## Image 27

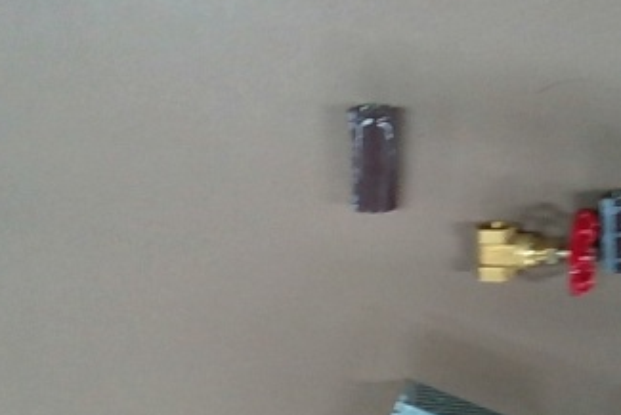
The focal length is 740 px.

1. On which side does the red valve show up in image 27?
right
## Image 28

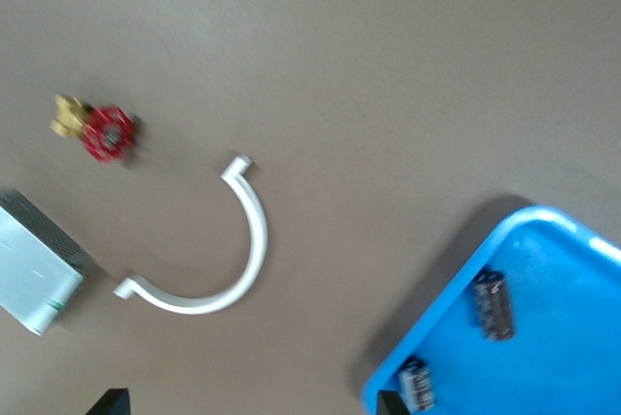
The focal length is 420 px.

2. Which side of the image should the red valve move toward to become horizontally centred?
right
